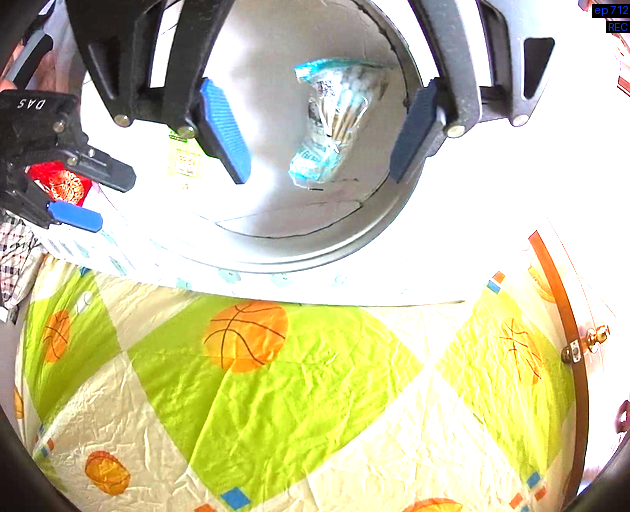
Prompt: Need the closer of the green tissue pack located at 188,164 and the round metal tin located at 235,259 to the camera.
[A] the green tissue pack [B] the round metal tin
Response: [A] the green tissue pack

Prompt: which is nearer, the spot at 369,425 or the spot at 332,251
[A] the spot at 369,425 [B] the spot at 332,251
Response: [B] the spot at 332,251

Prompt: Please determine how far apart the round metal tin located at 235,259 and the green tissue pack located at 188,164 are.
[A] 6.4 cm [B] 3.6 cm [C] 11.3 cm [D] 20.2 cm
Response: [C] 11.3 cm

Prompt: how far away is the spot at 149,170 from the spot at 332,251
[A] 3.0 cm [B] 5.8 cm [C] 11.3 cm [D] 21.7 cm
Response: [D] 21.7 cm

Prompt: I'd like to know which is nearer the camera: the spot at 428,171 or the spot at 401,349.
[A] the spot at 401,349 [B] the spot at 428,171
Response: [B] the spot at 428,171

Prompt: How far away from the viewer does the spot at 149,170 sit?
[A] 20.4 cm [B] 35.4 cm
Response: [A] 20.4 cm

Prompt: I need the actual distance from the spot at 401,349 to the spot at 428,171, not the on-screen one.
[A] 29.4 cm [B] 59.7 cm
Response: [A] 29.4 cm

